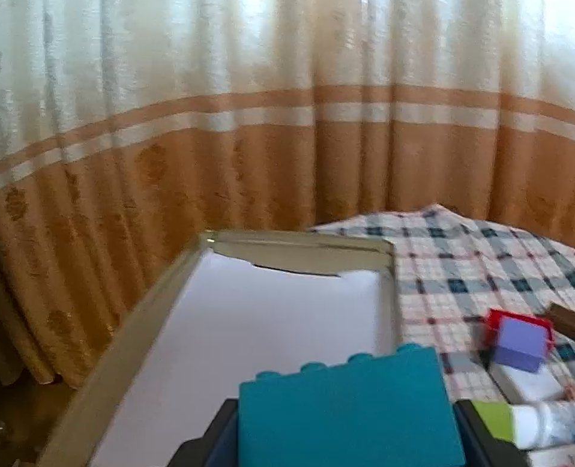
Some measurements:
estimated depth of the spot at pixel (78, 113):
63 centimeters
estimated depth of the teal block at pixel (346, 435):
9 centimeters
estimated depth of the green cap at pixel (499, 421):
17 centimeters
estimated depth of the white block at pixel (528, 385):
20 centimeters
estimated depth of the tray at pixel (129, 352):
25 centimeters
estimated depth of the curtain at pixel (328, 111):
61 centimeters
